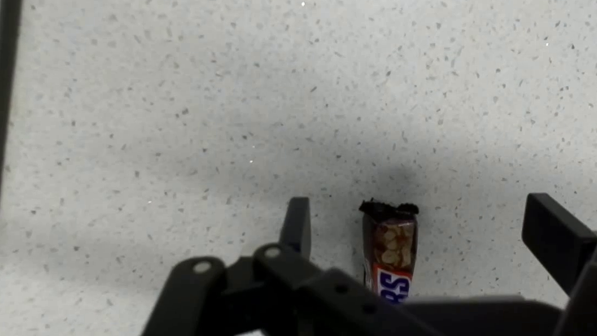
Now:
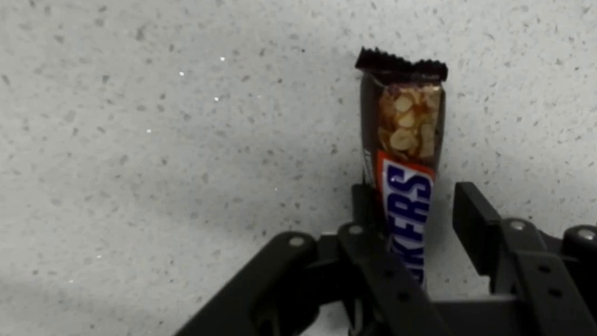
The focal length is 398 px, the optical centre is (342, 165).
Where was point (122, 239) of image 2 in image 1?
hidden
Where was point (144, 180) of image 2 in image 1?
hidden
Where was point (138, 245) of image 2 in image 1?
hidden
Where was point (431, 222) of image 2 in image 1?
hidden
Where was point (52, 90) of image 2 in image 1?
[176, 239]
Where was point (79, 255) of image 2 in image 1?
hidden
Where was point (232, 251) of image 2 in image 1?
hidden
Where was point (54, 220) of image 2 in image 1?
hidden
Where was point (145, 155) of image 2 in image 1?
hidden
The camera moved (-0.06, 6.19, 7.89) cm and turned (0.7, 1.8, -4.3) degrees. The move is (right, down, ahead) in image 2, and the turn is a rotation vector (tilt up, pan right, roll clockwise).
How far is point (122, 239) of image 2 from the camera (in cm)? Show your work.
In image 1: hidden, so can't triangulate
Estimated depth ≈ 16.0 cm
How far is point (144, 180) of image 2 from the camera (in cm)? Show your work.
In image 1: hidden, so can't triangulate
Estimated depth ≈ 15.4 cm
